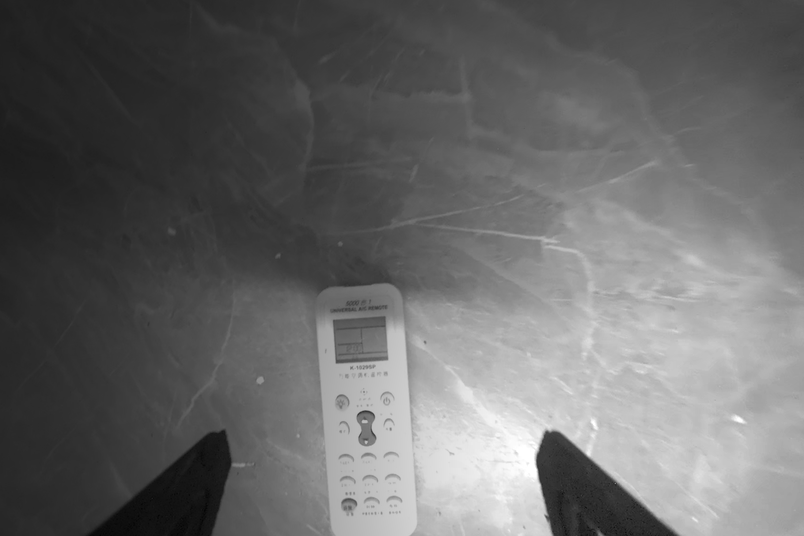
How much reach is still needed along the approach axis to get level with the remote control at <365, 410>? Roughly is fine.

7 cm.

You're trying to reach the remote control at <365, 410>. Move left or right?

Left.

